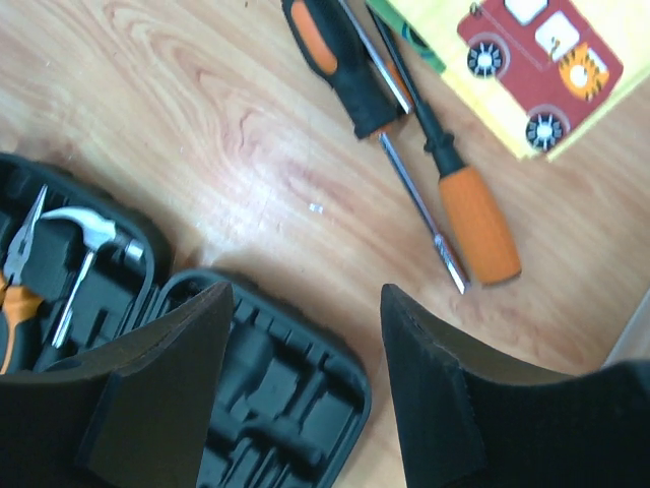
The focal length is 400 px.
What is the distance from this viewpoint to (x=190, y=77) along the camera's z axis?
248 millimetres

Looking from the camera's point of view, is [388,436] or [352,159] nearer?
[352,159]

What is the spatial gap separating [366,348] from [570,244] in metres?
0.133

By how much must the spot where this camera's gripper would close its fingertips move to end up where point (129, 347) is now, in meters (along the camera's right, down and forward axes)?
(-0.036, 0.003, -0.064)

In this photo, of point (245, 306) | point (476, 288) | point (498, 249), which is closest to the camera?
point (498, 249)

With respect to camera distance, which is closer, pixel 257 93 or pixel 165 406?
pixel 165 406

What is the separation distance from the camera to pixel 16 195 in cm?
26.6

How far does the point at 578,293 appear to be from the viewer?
0.223 m

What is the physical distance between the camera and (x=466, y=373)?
0.223 feet

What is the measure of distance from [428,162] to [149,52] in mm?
189

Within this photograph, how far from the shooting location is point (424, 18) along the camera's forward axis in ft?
0.687

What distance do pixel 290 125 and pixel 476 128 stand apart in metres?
0.108

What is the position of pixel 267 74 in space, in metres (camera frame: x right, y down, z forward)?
(-0.033, -0.101, 0.238)

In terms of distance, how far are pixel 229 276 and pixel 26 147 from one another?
18.2 centimetres

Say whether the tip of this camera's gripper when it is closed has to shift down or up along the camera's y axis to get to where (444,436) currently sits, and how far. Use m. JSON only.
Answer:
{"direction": "down", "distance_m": 0.017}

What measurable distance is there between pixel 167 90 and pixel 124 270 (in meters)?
0.121

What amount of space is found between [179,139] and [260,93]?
0.204 ft

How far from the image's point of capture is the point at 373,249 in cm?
24.2

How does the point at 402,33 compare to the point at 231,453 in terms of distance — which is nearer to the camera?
the point at 402,33

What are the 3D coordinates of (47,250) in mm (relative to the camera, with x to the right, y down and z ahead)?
(-181, 6, 257)

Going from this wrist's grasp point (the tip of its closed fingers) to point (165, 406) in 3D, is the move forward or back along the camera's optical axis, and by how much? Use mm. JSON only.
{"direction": "back", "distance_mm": 62}

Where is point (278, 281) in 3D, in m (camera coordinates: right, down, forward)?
(-0.028, 0.026, 0.257)

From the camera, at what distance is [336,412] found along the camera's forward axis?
9.22 inches

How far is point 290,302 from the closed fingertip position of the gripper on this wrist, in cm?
11.1

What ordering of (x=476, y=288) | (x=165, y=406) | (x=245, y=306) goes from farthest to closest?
(x=245, y=306) → (x=476, y=288) → (x=165, y=406)

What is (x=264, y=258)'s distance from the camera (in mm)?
257

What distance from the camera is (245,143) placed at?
248mm
